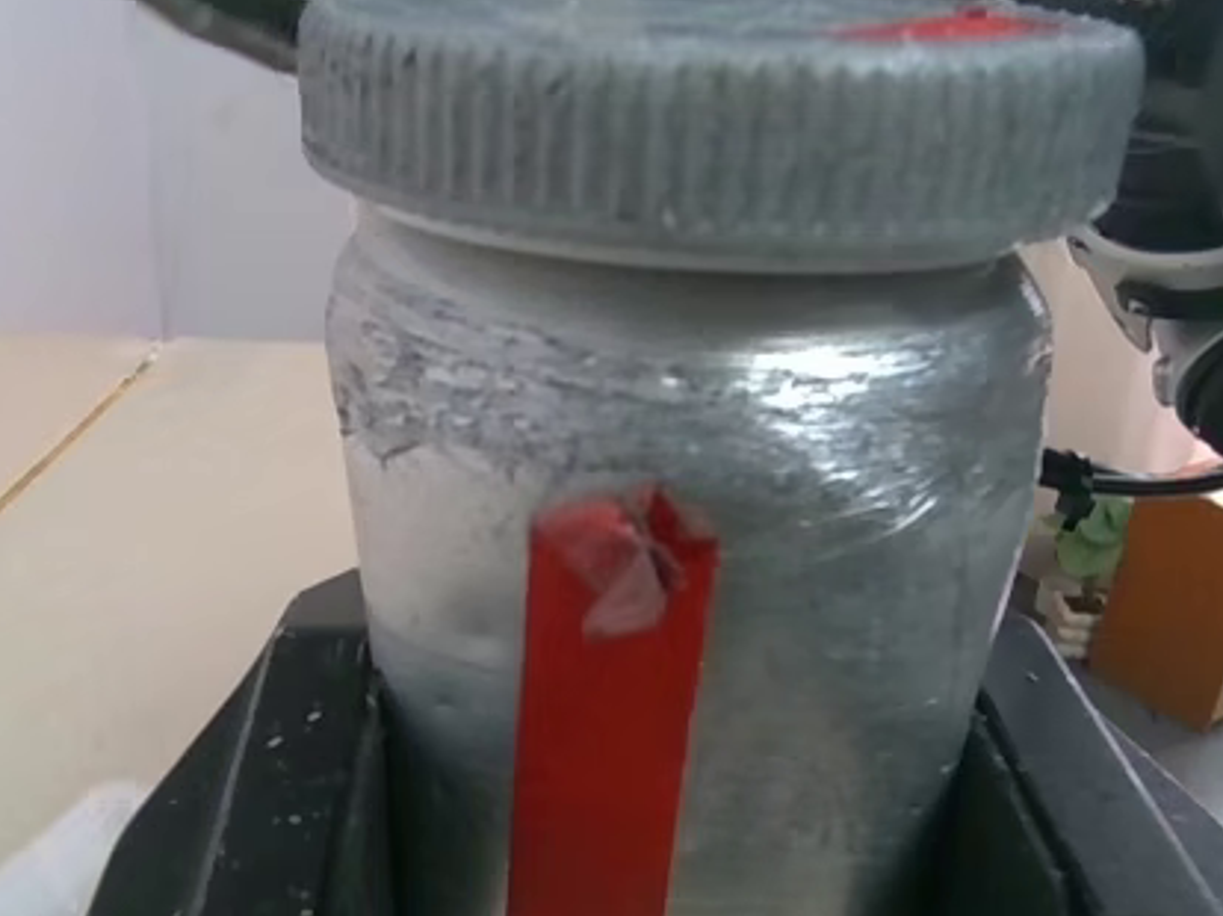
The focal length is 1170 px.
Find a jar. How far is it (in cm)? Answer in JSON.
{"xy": [675, 701], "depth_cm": 6.0}
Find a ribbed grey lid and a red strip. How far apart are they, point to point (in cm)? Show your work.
Ribbed grey lid: pixel (719, 101), depth ~ 5.2 cm
Red strip: pixel (595, 843), depth ~ 6.4 cm
Offset in the image plane ~ 3.7 cm
Depth offset = 6.4 - 5.2 = 1.2 cm
Straight-line distance = sqrt(offset in the image plane**2 + depth offset**2) = sqrt(3.7**2 + 1.2**2) = 3.9 cm
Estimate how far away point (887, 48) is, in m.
0.053
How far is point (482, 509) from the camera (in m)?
0.062
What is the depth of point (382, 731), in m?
0.074
